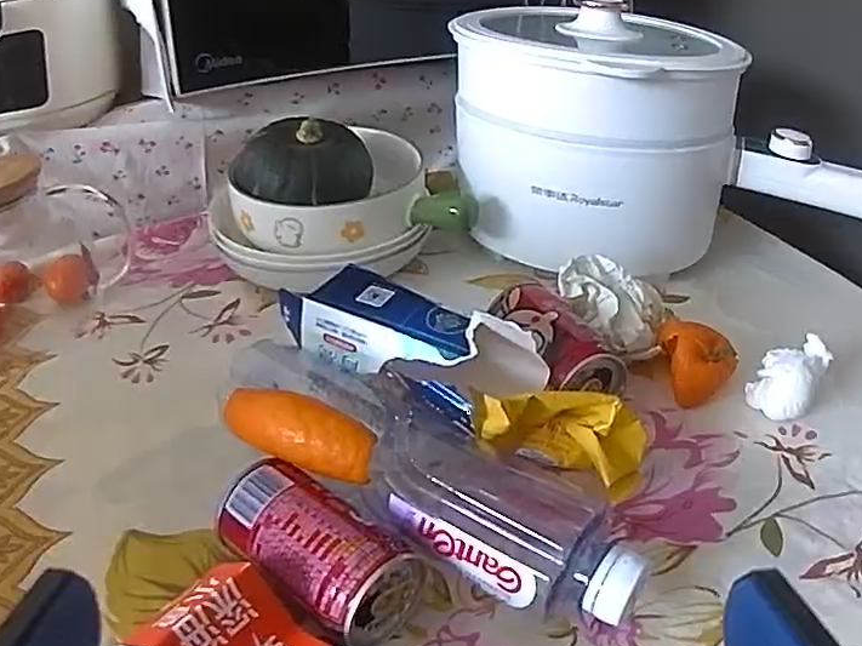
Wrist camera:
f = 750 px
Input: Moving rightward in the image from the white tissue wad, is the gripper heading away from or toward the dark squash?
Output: Away from
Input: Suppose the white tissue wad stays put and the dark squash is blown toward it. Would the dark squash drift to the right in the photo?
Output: Yes
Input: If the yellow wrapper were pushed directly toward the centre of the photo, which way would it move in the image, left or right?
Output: Left
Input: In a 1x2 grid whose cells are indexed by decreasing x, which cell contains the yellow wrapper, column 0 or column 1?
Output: Column 0
